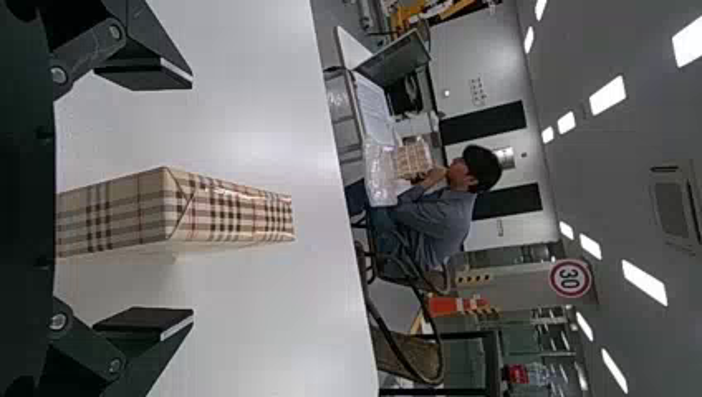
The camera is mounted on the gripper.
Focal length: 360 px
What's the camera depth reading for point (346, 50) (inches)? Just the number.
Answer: 46.4
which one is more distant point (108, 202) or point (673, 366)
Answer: point (673, 366)
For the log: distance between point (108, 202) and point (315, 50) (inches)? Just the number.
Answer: 21.4
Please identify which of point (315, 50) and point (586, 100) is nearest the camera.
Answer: point (315, 50)
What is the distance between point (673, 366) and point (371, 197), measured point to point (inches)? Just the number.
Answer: 200.6
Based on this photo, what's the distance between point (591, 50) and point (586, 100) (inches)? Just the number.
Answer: 29.7
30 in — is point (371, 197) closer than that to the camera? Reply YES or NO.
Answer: NO
